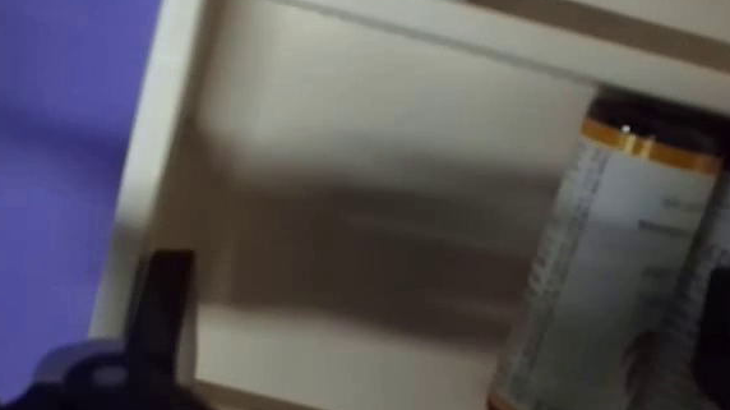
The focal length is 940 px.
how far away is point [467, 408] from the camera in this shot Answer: Approx. 192 millimetres.
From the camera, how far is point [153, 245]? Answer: Approx. 175 millimetres.
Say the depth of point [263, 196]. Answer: Approx. 175 millimetres.
